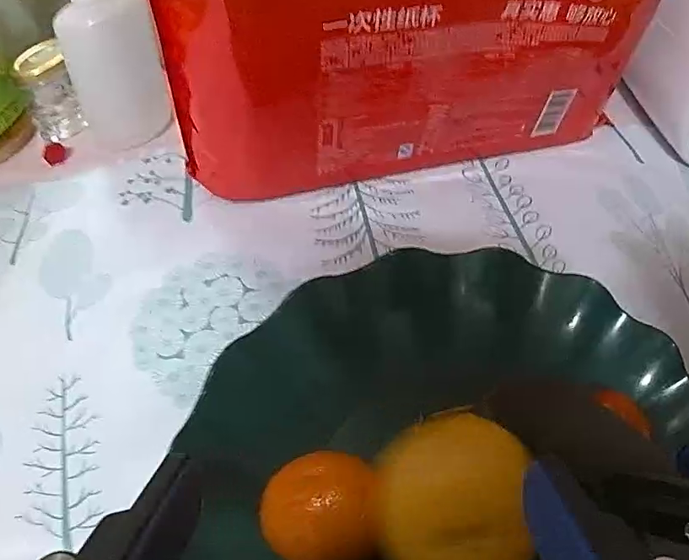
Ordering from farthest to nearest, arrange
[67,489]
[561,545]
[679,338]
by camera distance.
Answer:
[679,338] → [67,489] → [561,545]

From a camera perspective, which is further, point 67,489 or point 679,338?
point 679,338

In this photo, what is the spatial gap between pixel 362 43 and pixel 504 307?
136 millimetres

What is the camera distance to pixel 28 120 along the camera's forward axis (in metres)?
0.340

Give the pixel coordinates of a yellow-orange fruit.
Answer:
[451, 504]

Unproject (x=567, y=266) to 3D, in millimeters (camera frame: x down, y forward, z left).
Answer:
(-9, 270, -123)

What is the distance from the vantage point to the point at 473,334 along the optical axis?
0.759ft

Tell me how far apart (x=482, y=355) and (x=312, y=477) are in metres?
0.103

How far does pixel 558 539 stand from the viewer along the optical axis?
0.085 metres

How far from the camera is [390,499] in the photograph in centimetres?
14.5

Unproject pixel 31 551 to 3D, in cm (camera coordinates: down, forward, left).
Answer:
(11.6, 17.5, 14.0)

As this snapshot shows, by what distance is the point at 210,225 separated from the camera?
286 millimetres

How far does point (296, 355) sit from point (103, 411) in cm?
9.6

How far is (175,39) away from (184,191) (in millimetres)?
117

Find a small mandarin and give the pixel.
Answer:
[318,508]

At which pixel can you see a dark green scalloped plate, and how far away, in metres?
[360, 315], 0.229 metres

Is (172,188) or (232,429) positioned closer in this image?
(232,429)

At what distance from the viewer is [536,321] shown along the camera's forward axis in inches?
9.07

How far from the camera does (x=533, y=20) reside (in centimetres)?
22.7

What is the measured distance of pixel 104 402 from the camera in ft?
0.723
